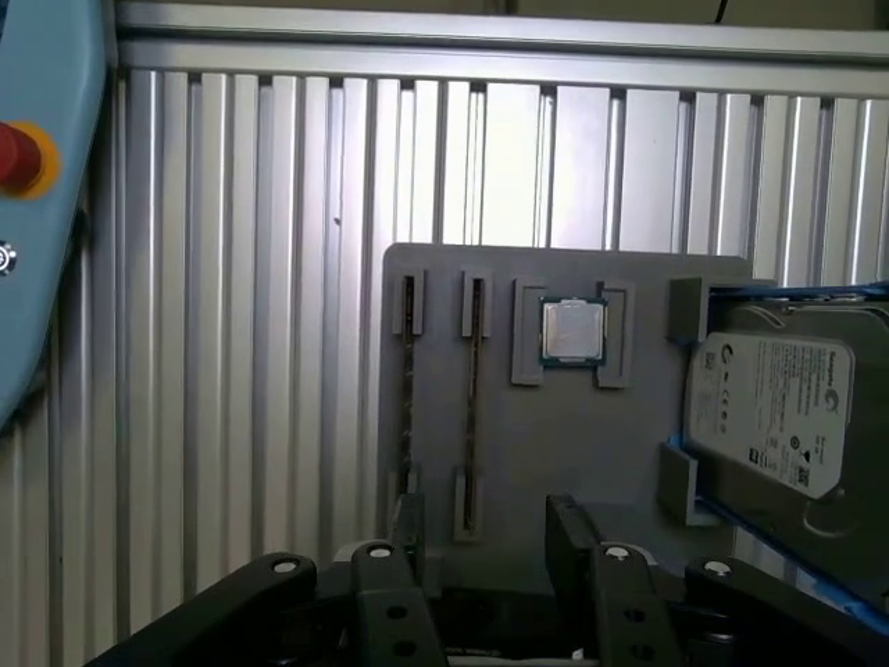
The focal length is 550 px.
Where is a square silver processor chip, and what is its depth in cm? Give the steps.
Location: (572, 341)
Edge pixels: (573, 299), (573, 364)
Apparent size = 364 - 299 = 65 px
Physical size: about 3.5 cm
Distance = focal length * physical size / apparent size = 550 * 3.5 / 65 = 29.6 cm
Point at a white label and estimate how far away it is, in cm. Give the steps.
Location: (770, 396)
Edge pixels: (761, 473), (775, 336)
Apparent size = sqrt((775 - 761)^2 + (473 - 336)^2) = 138 px
Physical size: about 5.9 cm
Distance = focal length * physical size / apparent size = 550 * 5.9 / 138 = 23.5 cm
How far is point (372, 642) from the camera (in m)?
0.08
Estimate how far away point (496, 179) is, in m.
0.31
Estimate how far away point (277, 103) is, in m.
0.30
